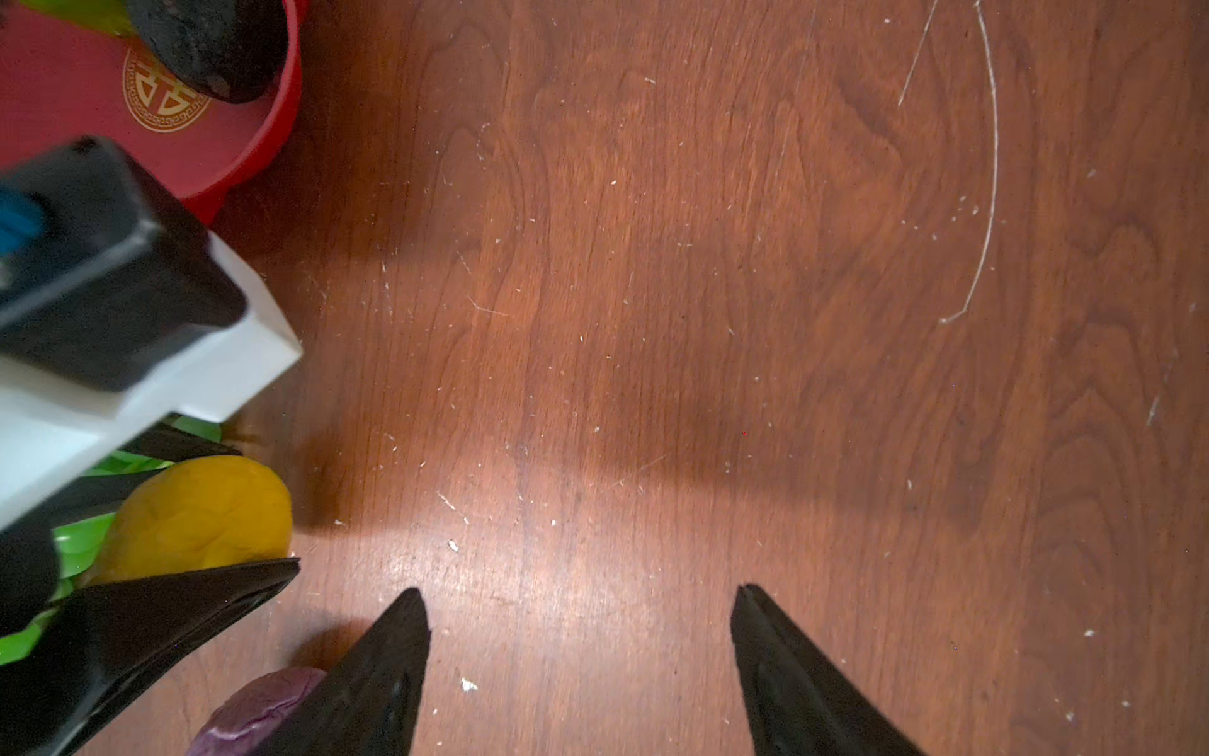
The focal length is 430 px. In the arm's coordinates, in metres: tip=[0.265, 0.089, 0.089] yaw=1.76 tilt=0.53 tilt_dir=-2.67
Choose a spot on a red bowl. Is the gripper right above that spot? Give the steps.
Red bowl: pixel (82, 82)
Where the gripper would land: (608, 504)
Error right in the image ~ -0.280 m
Error up in the image ~ 0.201 m
Image right, in the arm's axes = (cos(yaw), sin(yaw)) = (cos(1.76), sin(1.76)) = (-0.188, 0.982)
Image up, in the arm's axes = (-sin(yaw), cos(yaw)) = (-0.982, -0.188)
Move = error right * image right + error up * image up = -0.280 * (-0.188, 0.982) + 0.201 * (-0.982, -0.188) = (-0.145, -0.313) m
Target = tip + move = (0.265, 0.089) + (-0.145, -0.313) = (0.120, -0.224) m
Distance to move = sqrt((-0.145)**2 + (-0.313)**2) = 0.345 m
Lined up (within 0.02 m)? 0.345 >= 0.02, so no
